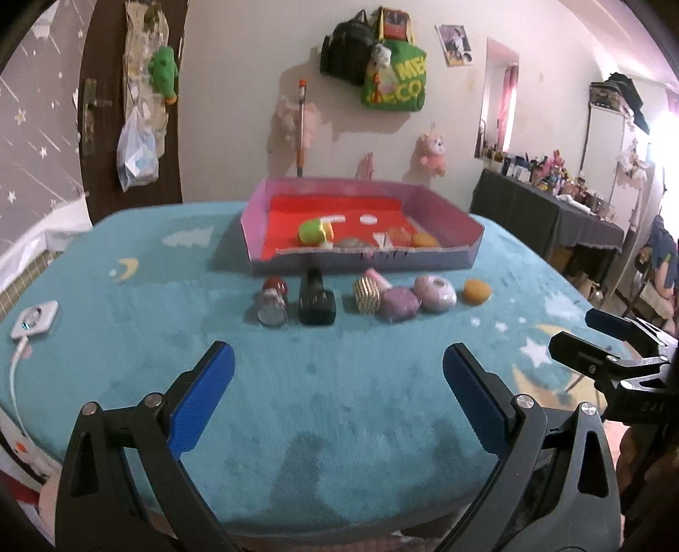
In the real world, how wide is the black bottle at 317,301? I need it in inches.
1.3 inches
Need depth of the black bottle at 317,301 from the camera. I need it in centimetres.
24.3 centimetres
